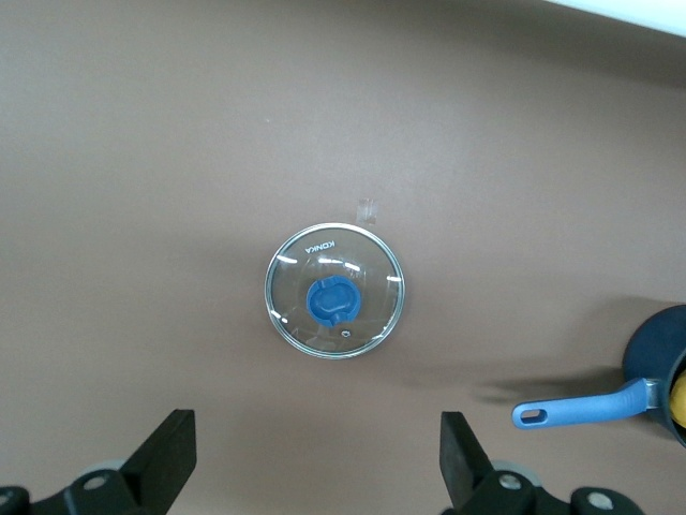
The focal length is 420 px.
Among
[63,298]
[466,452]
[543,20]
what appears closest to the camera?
[466,452]

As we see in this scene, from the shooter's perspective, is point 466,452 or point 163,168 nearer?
point 466,452

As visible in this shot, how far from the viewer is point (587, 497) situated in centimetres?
10.0

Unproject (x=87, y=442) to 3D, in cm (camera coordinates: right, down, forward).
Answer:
(-34.6, 24.1, 54.9)

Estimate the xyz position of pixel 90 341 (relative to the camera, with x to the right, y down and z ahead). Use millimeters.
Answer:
(-329, 102, 531)

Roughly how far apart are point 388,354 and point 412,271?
0.360 feet

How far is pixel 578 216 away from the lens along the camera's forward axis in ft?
1.647

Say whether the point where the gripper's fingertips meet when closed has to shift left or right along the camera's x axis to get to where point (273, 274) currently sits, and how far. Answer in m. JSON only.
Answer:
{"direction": "left", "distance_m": 0.079}

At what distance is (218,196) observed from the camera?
504 millimetres

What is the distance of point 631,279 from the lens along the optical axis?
511 mm

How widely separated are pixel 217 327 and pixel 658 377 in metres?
0.517

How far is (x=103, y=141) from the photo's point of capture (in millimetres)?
496

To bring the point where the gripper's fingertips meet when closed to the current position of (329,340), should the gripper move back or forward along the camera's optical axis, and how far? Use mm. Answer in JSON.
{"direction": "forward", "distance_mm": 362}

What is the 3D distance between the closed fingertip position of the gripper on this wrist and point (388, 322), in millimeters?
363

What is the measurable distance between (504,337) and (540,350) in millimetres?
50

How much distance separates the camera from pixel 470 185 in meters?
0.499

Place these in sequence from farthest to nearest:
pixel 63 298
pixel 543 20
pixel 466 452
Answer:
pixel 63 298 > pixel 543 20 > pixel 466 452

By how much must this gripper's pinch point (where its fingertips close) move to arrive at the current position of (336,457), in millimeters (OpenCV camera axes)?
(-3, 196, 384)

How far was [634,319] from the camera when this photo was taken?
1.699 feet

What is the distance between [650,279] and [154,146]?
0.628 meters

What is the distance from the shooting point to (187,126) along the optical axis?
0.493m

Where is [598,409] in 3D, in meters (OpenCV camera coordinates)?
(0.264, 0.154, 0.431)

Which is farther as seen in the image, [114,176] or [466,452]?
[114,176]

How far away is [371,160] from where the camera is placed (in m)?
0.496

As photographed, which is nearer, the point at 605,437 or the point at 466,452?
the point at 466,452

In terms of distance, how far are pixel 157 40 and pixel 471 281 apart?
1.546 feet

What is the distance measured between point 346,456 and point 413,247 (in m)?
0.289
